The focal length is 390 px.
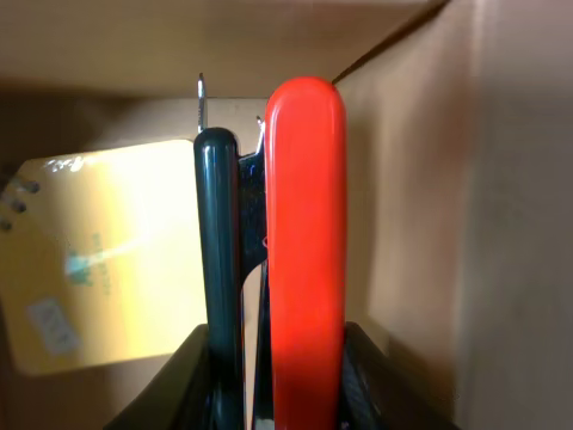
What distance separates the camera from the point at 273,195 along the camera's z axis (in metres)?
0.072

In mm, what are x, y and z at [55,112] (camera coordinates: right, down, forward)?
(-86, -38, 140)

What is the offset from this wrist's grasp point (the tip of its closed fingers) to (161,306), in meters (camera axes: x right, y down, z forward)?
(-0.044, 0.000, 0.051)

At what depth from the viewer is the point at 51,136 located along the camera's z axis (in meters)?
0.141

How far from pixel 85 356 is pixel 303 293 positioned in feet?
0.380

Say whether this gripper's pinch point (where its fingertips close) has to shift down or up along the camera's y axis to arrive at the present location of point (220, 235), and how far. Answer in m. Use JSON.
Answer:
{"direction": "up", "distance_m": 0.030}

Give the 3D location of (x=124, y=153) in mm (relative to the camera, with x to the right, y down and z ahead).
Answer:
(-58, -22, 135)

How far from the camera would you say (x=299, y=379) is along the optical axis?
7.4 centimetres

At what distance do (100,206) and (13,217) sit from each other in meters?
0.032

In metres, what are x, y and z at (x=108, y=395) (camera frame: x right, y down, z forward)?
(-0.075, 0.076, 0.160)

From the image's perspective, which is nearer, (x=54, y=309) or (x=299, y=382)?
(x=299, y=382)

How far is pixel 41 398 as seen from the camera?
0.156 m

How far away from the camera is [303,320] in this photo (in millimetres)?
73

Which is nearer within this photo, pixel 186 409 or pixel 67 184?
pixel 186 409

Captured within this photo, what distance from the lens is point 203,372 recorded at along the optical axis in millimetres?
78

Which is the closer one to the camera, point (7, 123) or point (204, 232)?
point (204, 232)

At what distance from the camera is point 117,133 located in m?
0.144

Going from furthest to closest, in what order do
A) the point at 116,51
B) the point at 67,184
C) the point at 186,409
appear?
the point at 67,184 > the point at 116,51 > the point at 186,409

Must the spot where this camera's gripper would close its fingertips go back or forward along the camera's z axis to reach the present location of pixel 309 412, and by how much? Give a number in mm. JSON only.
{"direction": "back", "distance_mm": 20}

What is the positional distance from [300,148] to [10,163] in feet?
0.413

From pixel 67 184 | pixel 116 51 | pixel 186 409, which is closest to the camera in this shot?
pixel 186 409

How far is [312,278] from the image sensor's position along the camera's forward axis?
2.87 inches

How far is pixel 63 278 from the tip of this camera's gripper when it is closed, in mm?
91

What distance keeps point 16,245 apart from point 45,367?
0.048m

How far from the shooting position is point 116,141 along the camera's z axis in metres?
0.145

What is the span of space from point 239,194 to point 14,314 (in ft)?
0.387

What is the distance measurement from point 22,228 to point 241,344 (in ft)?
0.344
